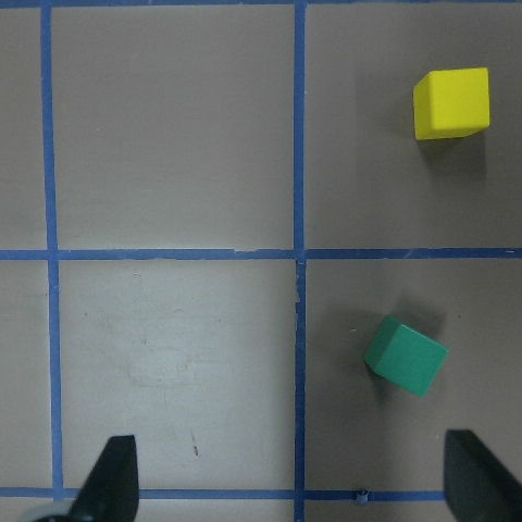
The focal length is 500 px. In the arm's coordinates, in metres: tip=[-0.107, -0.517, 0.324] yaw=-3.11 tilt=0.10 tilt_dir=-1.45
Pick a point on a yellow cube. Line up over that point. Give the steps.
Yellow cube: at (451, 98)
Where the gripper would land: (266, 317)
Offset right in the image ≈ 0.158 m
Offset up in the image ≈ 0.189 m
Image right, in the arm's axes = (cos(yaw), sin(yaw)) = (cos(-3.11), sin(-3.11)) = (-1.000, -0.032)
Image up, in the arm's axes = (-sin(yaw), cos(yaw)) = (0.032, -1.000)
Move = offset right · image right + offset up · image up = 0.158 · (-1.000, -0.032) + 0.189 · (0.032, -1.000) = (-0.152, -0.194) m
Target = tip + move = (-0.107, -0.517) + (-0.152, -0.194) = (-0.259, -0.711) m
Distance to move = √((-0.152)² + (-0.194)²) = 0.246 m
Lined up before moving (within 0.02 m)? 0.246 ≥ 0.02, so no
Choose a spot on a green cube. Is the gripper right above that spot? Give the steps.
Green cube: at (402, 356)
Where the gripper would land: (266, 317)
Offset right in the image ≈ 0.116 m
Offset up in the image ≈ -0.029 m
Image right, in the arm's axes = (cos(yaw), sin(yaw)) = (cos(-3.11), sin(-3.11)) = (-1.000, -0.032)
Image up, in the arm's axes = (-sin(yaw), cos(yaw)) = (0.032, -1.000)
Move = offset right · image right + offset up · image up = 0.116 · (-1.000, -0.032) + (-0.029) · (0.032, -1.000) = (-0.117, 0.025) m
Target = tip + move = (-0.107, -0.517) + (-0.117, 0.025) = (-0.224, -0.492) m
Distance to move = √((-0.117)² + 0.025²) = 0.120 m
Lined up (within 0.02 m)? 0.120 ≥ 0.02, so no
